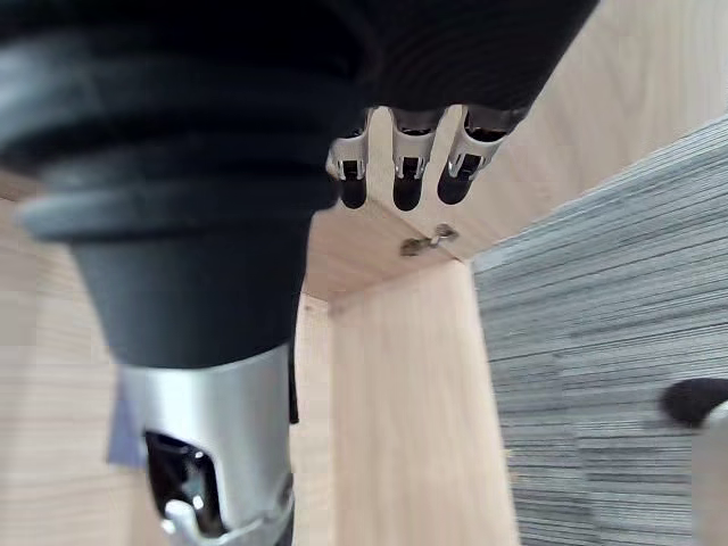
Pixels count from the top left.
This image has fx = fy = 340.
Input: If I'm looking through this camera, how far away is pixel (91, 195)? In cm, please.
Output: 5 cm
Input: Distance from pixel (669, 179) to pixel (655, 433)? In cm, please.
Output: 39 cm
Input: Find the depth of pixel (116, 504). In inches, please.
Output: 17 in
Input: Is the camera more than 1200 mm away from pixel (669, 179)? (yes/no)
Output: no
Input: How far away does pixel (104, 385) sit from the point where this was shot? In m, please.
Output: 0.47 m
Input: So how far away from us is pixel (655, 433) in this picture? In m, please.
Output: 0.47 m
